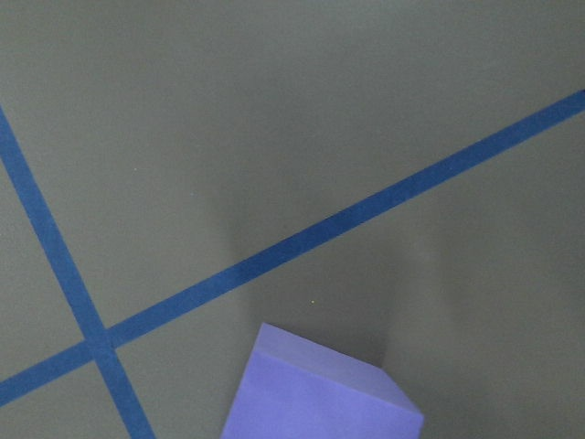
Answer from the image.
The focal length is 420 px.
The camera sees the table at pixel x=334, y=306 at a depth of 8 inches.
Along the camera's viewing axis, pixel x=444, y=37 is 8 inches out.
The photo places pixel x=83, y=238 at a depth of 8 inches.
In camera coordinates, pixel x=292, y=48 has a depth of 8 inches.
The range from the camera to pixel x=130, y=348 is 8 inches.
Along the camera's viewing axis, pixel x=78, y=361 is 8 inches out.
The z-distance from the camera to pixel x=394, y=80 is 8 inches.
